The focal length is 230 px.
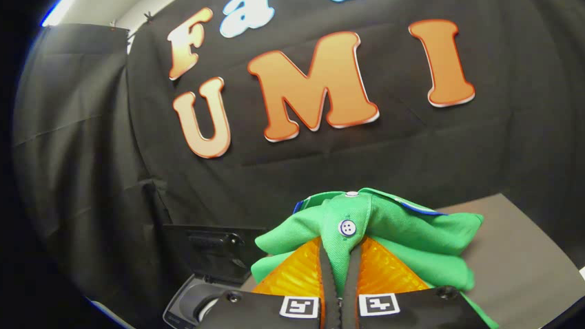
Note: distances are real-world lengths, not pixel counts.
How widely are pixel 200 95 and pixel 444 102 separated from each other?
38.19 inches

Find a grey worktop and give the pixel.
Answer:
[526,274]

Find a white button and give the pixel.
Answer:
(347, 227)

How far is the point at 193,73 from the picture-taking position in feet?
3.033

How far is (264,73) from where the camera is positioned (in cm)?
76.5

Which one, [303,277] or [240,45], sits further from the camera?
[240,45]

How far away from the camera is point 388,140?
66.5 centimetres

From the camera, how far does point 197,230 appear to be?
0.582 meters

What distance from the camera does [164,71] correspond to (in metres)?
1.021

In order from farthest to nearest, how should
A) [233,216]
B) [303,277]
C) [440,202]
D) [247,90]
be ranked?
[233,216] → [247,90] → [440,202] → [303,277]

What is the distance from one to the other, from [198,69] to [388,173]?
3.136 ft

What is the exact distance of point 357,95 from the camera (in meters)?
0.657

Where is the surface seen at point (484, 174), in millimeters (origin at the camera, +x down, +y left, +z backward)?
(58, -643, -566)

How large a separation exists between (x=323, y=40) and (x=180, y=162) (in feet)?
3.051

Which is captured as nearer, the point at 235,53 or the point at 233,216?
the point at 235,53

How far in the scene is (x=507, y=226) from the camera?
20.7 cm

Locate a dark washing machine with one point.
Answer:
[206,274]

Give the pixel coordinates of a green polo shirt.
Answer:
[395, 232]

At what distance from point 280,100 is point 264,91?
0.078m

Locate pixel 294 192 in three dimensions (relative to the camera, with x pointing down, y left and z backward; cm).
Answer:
(12.1, -0.5, -85.4)

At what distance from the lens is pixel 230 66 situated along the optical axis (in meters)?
0.829
